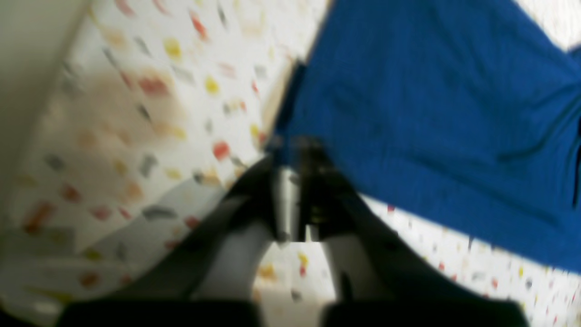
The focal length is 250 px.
Operator: camera to the point at (x=515, y=82) longer than camera to the point at (x=271, y=101)?
Robot: Yes
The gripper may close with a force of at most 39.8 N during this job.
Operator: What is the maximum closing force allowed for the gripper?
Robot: At most 39.8 N
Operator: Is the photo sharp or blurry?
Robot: The photo is blurry, with soft edges throughout.
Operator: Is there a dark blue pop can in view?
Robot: No, there is no pop can in view.
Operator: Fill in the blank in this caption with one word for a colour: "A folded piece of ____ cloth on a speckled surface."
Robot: Blue
Operator: What is the depth value of the point at (x=184, y=232)? Give it in millimetres.
Robot: 173 mm
Operator: Can you tell how far the point located at (x=431, y=114) is from the camera? Give it in millimetres.
Robot: 249 mm
Operator: How distant is the point located at (x=431, y=114) from the point at (x=189, y=150)? Give it in millimetres.
Robot: 230 mm
